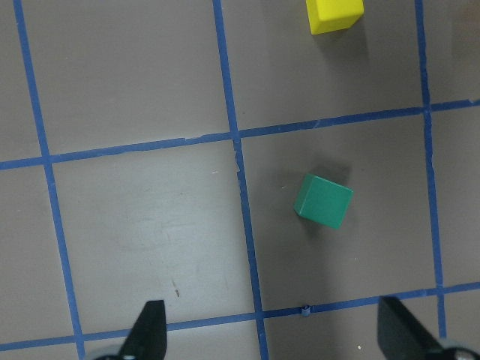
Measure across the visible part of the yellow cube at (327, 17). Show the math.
Physical span ≈ 5.9 cm
Opposite edges: (308, 17), (360, 17)
Apparent span = 360 - 308 = 52 px
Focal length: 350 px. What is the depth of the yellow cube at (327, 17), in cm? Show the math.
Depth = focal length * physical span / apparent span = 350 * 5.9 / 52 = 39.7 cm
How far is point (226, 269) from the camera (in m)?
0.45
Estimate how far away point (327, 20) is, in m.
0.38
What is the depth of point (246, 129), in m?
0.43
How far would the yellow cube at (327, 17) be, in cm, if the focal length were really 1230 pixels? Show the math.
Depth = focal length * physical span / apparent span = 1230 * 5.9 / 52 = 139.6 cm
